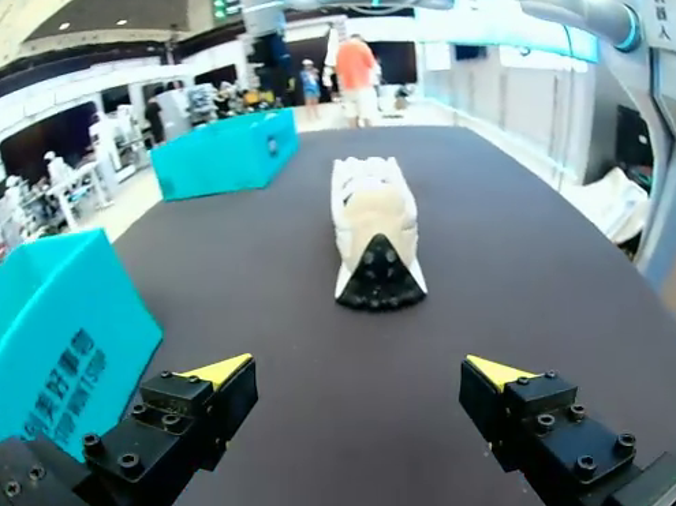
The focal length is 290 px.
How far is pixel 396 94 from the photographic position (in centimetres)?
647.3

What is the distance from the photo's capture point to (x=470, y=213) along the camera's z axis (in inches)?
16.96

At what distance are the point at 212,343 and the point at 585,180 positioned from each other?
7.497 ft

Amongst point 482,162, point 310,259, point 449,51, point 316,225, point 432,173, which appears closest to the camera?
point 310,259

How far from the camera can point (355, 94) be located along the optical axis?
137.76 inches

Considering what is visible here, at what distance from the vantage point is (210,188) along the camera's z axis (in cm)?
62.2

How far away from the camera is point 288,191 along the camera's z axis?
1.907 ft

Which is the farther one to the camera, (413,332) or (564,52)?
(564,52)

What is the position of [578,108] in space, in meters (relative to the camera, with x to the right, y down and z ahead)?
(2.789, -1.727, 2.190)

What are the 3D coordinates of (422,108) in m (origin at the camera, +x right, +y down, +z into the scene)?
(2.091, -3.683, 6.455)

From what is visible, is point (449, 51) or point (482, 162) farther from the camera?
point (449, 51)

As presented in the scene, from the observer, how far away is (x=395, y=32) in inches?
224.76

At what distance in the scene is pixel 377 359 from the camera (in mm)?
236

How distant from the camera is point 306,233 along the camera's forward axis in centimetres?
42.8

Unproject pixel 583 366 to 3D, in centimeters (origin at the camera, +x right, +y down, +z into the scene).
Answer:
(22.3, 10.7, 17.8)

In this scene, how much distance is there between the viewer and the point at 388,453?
0.164 metres

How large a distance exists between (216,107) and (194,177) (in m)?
7.219

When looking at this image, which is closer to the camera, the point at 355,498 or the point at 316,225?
the point at 355,498

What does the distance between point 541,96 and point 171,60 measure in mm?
8730

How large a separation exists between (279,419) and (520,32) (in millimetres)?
1753

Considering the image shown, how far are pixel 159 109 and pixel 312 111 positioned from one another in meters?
3.834

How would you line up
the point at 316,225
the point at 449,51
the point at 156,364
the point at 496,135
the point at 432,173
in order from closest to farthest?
the point at 156,364 < the point at 316,225 < the point at 432,173 < the point at 496,135 < the point at 449,51

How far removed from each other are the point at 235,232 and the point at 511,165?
65.9 centimetres
